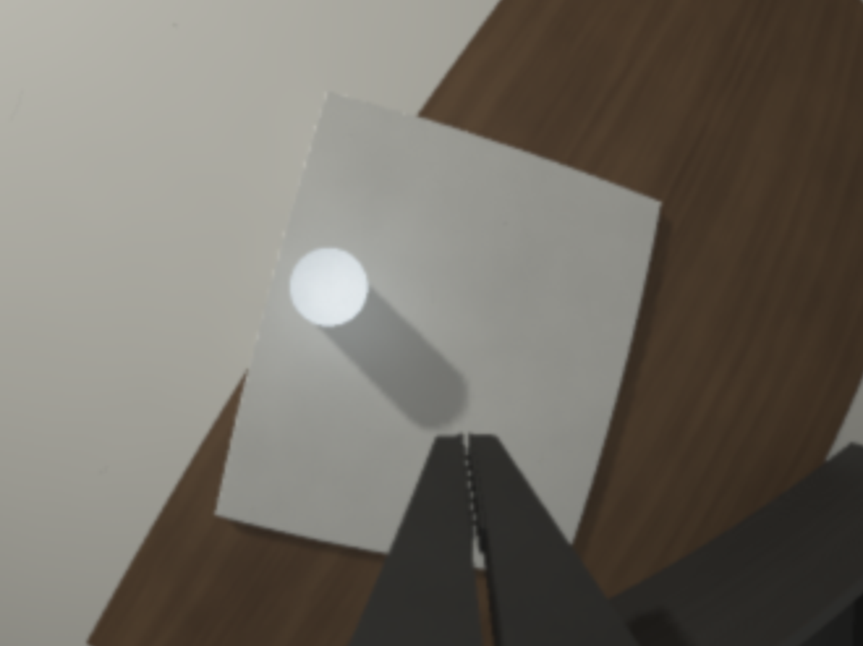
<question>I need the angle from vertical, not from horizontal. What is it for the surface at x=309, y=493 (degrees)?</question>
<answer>90</answer>
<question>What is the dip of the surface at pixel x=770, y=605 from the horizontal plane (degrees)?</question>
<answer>90</answer>
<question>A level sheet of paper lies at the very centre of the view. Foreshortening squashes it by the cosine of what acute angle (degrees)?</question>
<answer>12</answer>
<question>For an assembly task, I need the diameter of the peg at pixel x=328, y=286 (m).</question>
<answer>0.022</answer>
